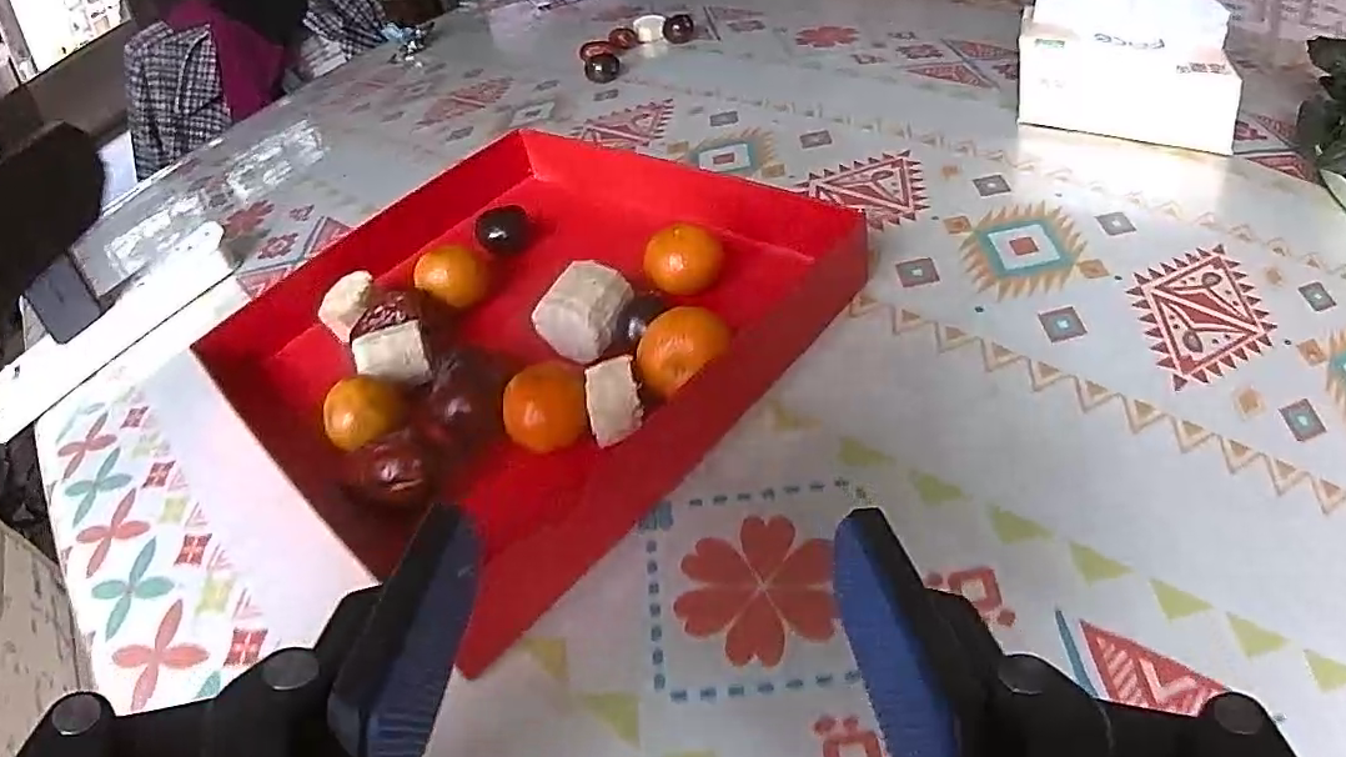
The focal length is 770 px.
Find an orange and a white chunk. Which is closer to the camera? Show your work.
Orange: pixel (687, 335), depth ≈ 27.5 cm
White chunk: pixel (576, 312), depth ≈ 30.5 cm
Depths: 27.5 < 30.5
Answer: orange
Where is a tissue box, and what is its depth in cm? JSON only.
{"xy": [1075, 81], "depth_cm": 37.7}
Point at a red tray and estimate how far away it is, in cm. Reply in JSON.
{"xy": [548, 516], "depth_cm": 22.2}
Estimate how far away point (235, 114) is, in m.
1.075
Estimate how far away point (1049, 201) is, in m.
0.355
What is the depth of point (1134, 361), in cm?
26.2
